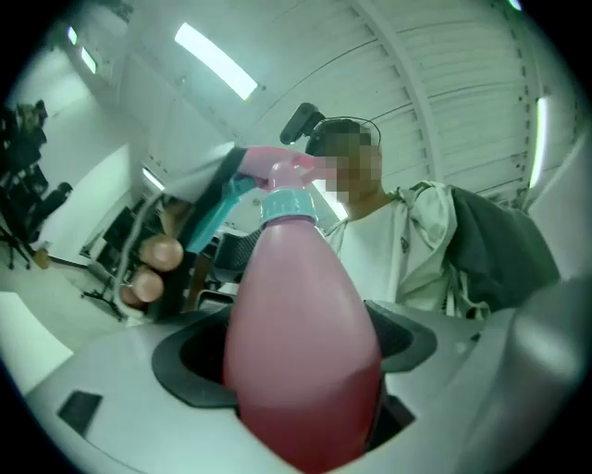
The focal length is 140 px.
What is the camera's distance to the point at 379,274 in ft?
0.737

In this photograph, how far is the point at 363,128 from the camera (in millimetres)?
254

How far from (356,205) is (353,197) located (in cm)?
2.9

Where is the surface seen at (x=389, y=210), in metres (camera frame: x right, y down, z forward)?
(0.204, -0.059, 0.280)

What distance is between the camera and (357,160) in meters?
0.260

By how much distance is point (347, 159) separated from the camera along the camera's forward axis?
259 mm

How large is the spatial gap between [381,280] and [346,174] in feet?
0.727

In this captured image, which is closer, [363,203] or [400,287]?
[400,287]

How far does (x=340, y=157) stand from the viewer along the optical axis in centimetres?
25.8

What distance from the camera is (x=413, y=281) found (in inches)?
6.81

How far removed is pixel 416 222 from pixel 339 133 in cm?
23.2

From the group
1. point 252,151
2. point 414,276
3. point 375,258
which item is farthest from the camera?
point 375,258

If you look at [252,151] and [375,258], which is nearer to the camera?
[252,151]

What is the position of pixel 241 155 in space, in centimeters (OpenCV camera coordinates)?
(-5.2, -7.4, 11.2)

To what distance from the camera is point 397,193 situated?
0.944ft

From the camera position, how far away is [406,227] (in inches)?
8.70

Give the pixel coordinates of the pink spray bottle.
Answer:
[302, 343]

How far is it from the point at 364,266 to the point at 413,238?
4.08 inches
